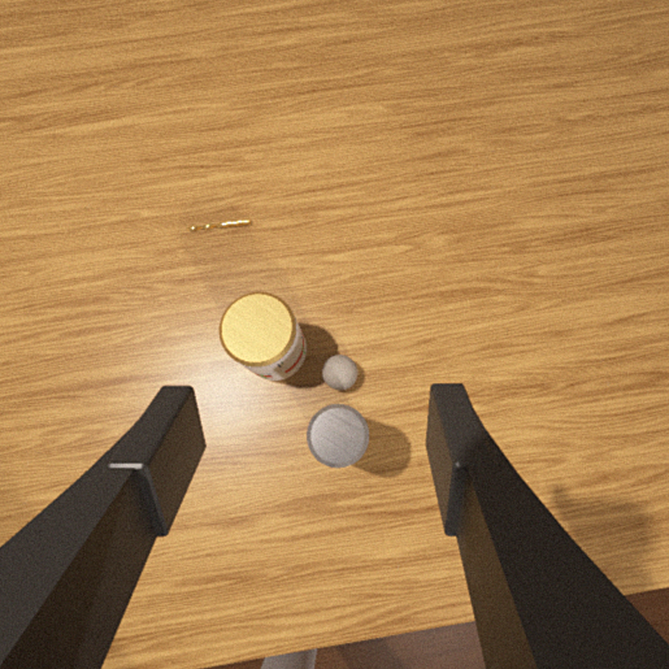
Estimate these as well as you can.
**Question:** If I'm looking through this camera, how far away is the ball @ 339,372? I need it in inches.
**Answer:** 18.4 inches or so.

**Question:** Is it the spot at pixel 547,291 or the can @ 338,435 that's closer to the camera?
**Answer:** Going with the can @ 338,435.

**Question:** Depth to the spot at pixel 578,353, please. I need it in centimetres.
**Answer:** Approximately 50.4 centimetres.

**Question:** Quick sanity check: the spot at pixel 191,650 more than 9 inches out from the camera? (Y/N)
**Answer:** Y

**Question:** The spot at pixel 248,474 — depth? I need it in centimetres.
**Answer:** The spot at pixel 248,474 sits about 48.5 centimetres away.

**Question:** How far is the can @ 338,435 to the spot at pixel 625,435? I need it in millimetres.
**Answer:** Best guess: 349 millimetres.

